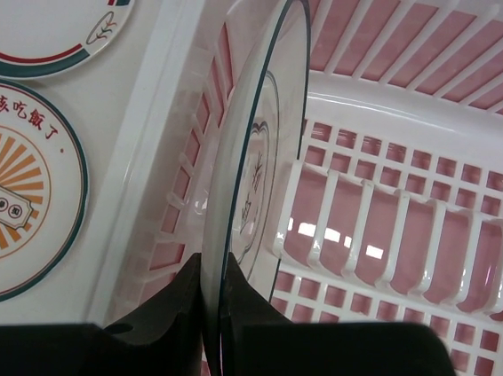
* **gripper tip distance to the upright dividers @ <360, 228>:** 6.1 in
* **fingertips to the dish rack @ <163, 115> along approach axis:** 1.4 in
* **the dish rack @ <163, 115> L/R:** Left
